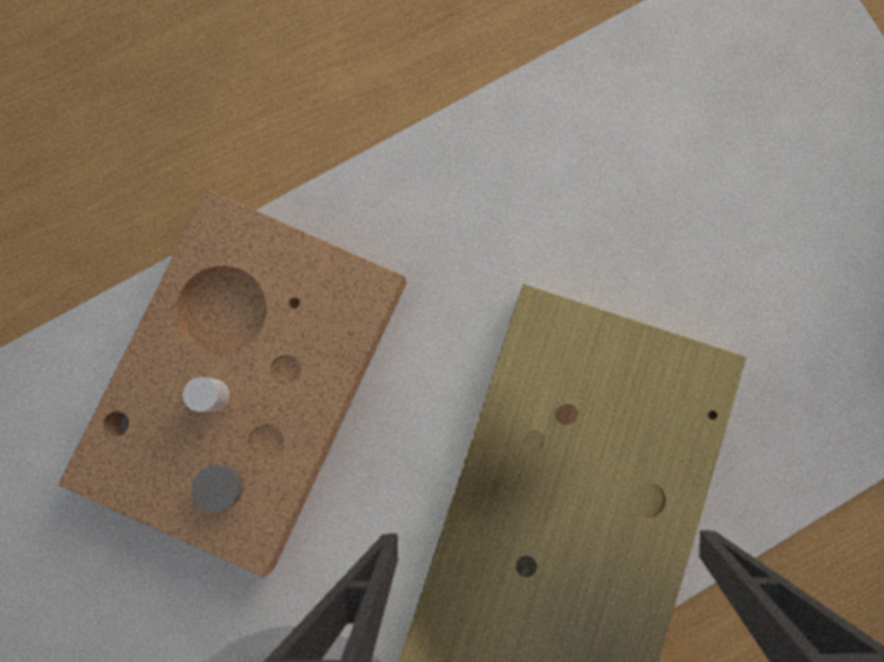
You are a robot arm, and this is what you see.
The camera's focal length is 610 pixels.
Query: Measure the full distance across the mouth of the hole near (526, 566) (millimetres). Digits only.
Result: 10
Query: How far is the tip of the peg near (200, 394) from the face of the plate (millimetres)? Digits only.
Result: 14
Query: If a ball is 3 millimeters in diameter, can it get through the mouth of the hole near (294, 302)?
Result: Yep.
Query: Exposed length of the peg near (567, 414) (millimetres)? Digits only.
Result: 9
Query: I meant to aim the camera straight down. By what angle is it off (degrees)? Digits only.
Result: 9
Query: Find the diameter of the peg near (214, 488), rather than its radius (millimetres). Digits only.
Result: 22
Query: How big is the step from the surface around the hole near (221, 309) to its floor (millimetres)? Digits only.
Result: 10
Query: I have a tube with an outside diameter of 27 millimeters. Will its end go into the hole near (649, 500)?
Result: Nope.
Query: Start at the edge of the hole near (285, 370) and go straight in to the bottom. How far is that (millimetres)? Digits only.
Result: 3
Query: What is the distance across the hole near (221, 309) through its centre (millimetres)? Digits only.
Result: 44
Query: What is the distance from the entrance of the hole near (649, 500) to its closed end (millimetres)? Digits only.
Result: 5
